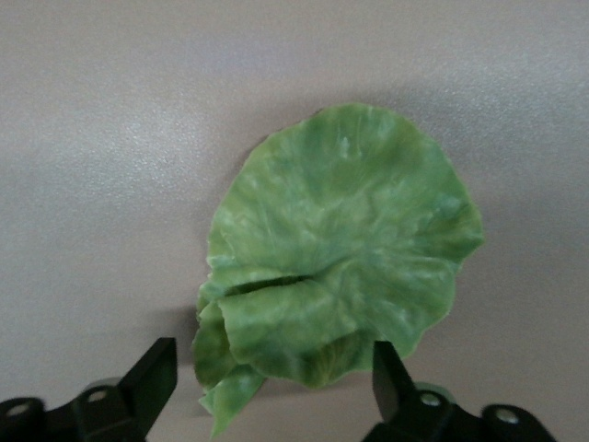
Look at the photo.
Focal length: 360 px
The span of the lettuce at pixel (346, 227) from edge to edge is 11.9 centimeters.
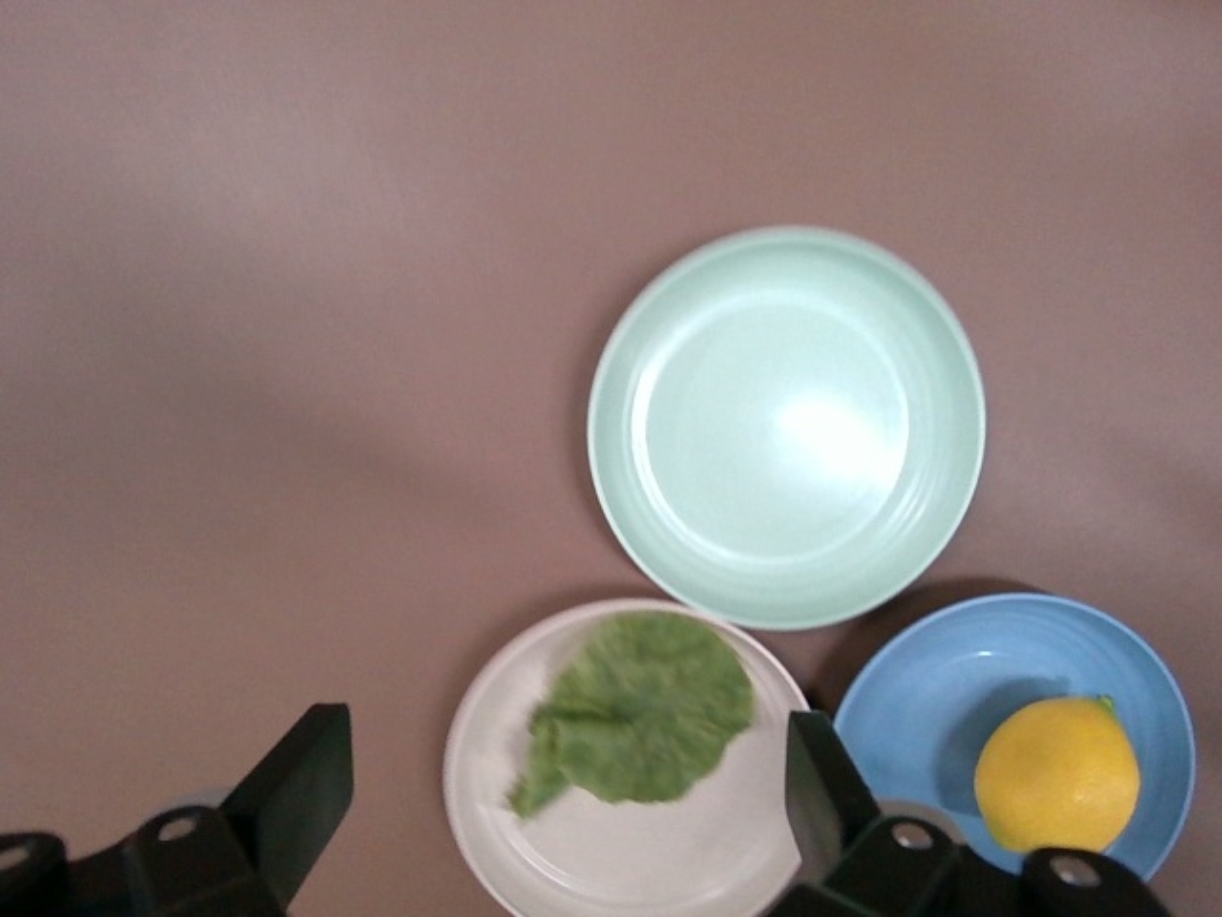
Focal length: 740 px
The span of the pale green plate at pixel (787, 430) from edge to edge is 20.0 centimeters.
